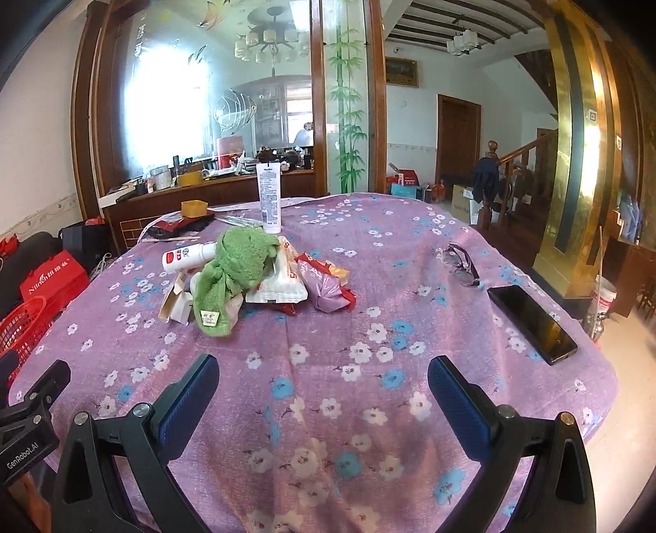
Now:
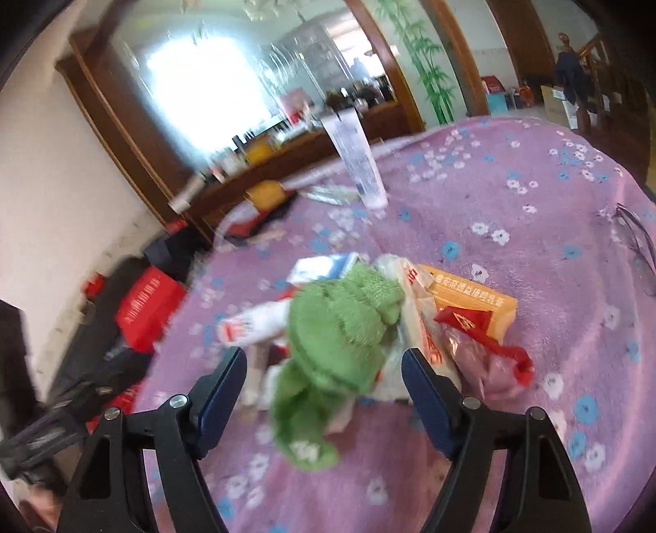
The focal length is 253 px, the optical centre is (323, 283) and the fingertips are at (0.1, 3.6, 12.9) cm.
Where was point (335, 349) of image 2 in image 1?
[244, 247]
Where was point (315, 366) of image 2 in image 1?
[231, 254]
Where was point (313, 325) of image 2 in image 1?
[235, 235]
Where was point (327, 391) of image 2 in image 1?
[234, 271]
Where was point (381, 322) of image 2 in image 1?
[267, 249]
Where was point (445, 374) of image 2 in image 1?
[298, 284]
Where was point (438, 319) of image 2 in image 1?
[296, 258]
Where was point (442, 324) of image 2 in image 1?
[298, 261]
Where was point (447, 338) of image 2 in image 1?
[300, 267]
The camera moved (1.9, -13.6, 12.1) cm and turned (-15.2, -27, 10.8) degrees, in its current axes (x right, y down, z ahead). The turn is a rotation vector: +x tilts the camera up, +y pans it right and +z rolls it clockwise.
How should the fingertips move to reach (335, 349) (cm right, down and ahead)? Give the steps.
Same point in image 1: (244, 247)
Lens distortion: small
Without the rotation = (244, 247) rotated by (15.2, 27, -10.8) degrees = (353, 181)
Shift in y = 181 − 349 = -168 px
Pixels from centre = 181 − 283 = -102 px
Depth = (focal length × move down − pixels from centre × move ahead) ÷ shift = (253 × (-13.6) − (-102) × 12.1) ÷ (-168) = (-3440.8 − (-1234.2)) ÷ (-168) = -2206.6 ÷ (-168) = 13.1 cm
Right of the camera = (x − centre x) × depth ÷ focal length = (335 − 323) × 13.1 ÷ 253 = 0.6 cm
Down from the camera = (y − centre y) × depth ÷ focal length = (349 − 283) × 13.1 ÷ 253 = 3.4 cm
From the fingertips = (right, down, depth) − fingertips = (0.6, 3.4, 13.1) − (0.1, 3.6, 12.9) = (0.5, -0.2, 0.2) cm
Between the fingers? yes
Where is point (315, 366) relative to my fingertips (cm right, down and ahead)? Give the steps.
Same point in image 1: (231, 254)
Lens distortion: small
Without the rotation = (231, 254) rotated by (15.2, 27, -10.8) degrees = (342, 192)
Shift in y = 192 − 366 = -174 px
Pixels from centre = 192 − 283 = -91 px
Depth = (focal length × move down − pixels from centre × move ahead) ÷ shift = (253 × (-13.6) − (-91) × 12.1) ÷ (-174) = (-3440.8 − (-1101.1)) ÷ (-174) = -2339.7 ÷ (-174) = 13.4 cm
Right of the camera ≈ -0.4 cm
Down from the camera ≈ 4.6 cm
From the fingertips = (right, down, depth) − fingertips = (-0.4, 4.6, 13.4) − (0.1, 3.6, 12.9) = (-0.5, 1.0, 0.5) cm
Between the fingers? maybe
